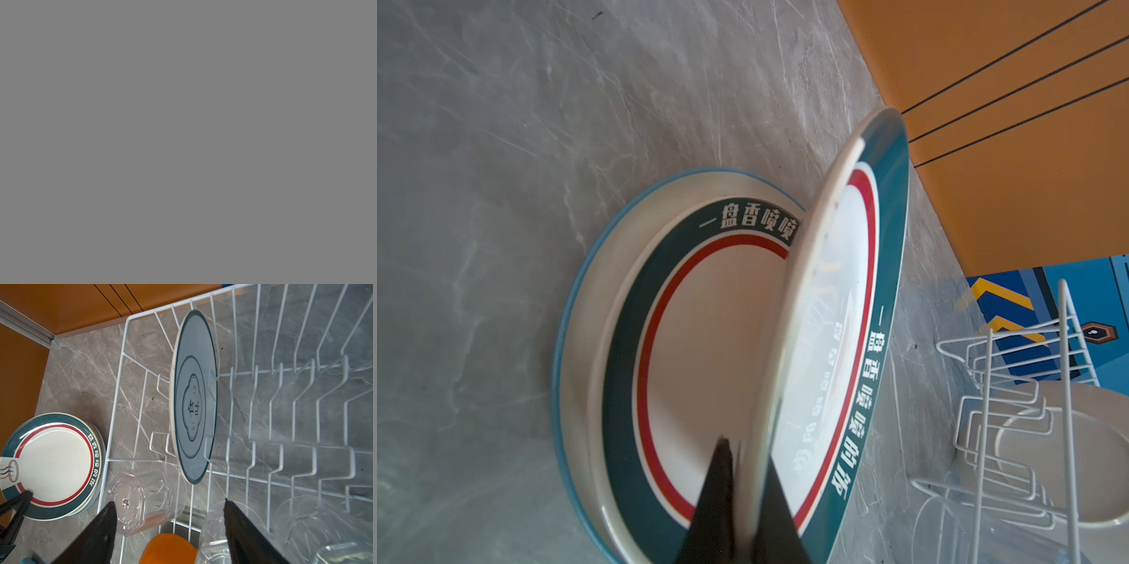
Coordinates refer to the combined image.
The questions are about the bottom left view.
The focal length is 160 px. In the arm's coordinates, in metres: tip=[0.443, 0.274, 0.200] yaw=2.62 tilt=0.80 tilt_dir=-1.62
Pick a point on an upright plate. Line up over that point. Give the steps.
Upright plate: at (193, 393)
Spot straight below the gripper: (216, 476)
Offset right in the image ~ -0.001 m
Offset up in the image ~ 0.094 m
Image right, in the arm's axes = (cos(yaw), sin(yaw)) = (cos(2.62), sin(2.62)) = (-0.867, 0.498)
Image up, in the arm's axes = (-sin(yaw), cos(yaw)) = (-0.498, -0.867)
Move = offset right * image right + offset up * image up = -0.001 * (-0.867, 0.498) + 0.094 * (-0.498, -0.867) = (-0.046, -0.082) m
Target = tip + move = (0.443, 0.274) + (-0.046, -0.082) = (0.397, 0.192) m
Distance to move = sqrt((-0.046)**2 + (-0.082)**2) = 0.094 m
Lined up before the move (within 0.02 m)? 0.094 >= 0.02, so no
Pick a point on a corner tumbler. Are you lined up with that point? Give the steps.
Corner tumbler: at (145, 496)
Spot straight below the gripper: (216, 476)
Offset right in the image ~ -0.067 m
Offset up in the image ~ -0.014 m
Image right, in the arm's axes = (cos(yaw), sin(yaw)) = (cos(2.62), sin(2.62)) = (-0.867, 0.498)
Image up, in the arm's axes = (-sin(yaw), cos(yaw)) = (-0.498, -0.867)
Move = offset right * image right + offset up * image up = -0.067 * (-0.867, 0.498) + (-0.014) * (-0.498, -0.867) = (0.065, -0.021) m
Target = tip + move = (0.443, 0.274) + (0.065, -0.021) = (0.508, 0.253) m
Distance to move = sqrt(0.065**2 + (-0.021)**2) = 0.068 m
Lined up (within 0.02 m)? 0.068 >= 0.02, so no
